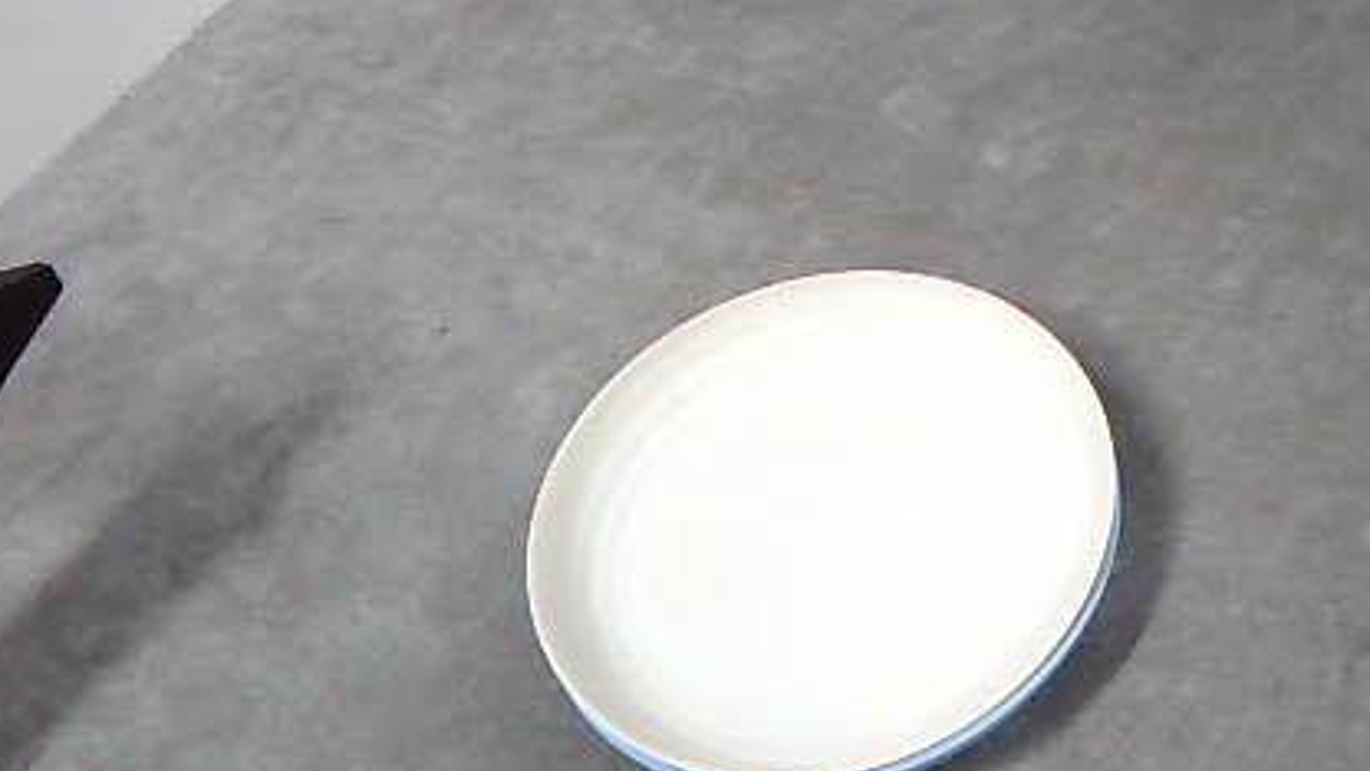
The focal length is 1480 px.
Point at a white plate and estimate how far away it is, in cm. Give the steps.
Pixel: (824, 535)
Edge pixels: (554, 669), (1096, 398)
Span in pixels = √((1096 - 554)² + (669 - 398)²) = 606 px
Real span ≈ 20.1 cm
Distance = focal length · real span / span in pixels = 1480 · 20.1 / 606 = 49.1 cm
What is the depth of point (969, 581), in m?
0.49
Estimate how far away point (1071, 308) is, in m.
0.56
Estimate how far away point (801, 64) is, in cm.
69.0
